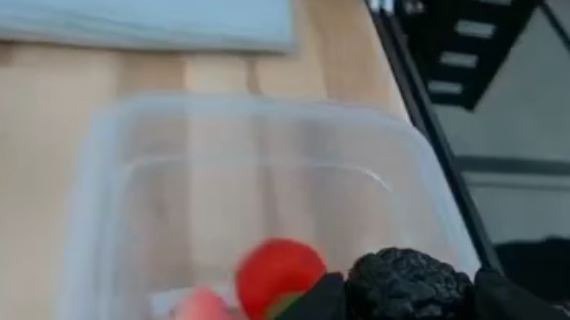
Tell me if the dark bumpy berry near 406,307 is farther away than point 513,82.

no

